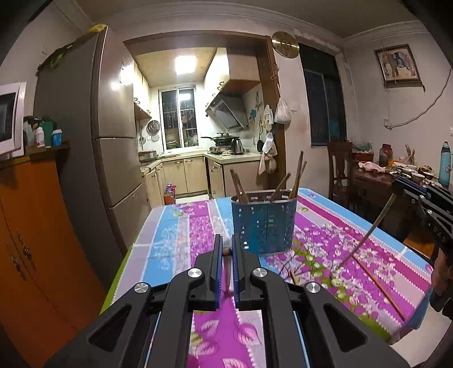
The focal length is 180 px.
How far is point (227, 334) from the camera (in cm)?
21.1
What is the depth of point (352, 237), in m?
0.402
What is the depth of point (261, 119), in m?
1.913
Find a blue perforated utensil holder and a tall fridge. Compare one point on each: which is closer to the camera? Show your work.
Blue perforated utensil holder: at (263, 225), depth ≈ 37.6 cm
Tall fridge: at (101, 184), depth ≈ 70.8 cm
Comparison: 37.6 < 70.8
Closer to the camera: blue perforated utensil holder
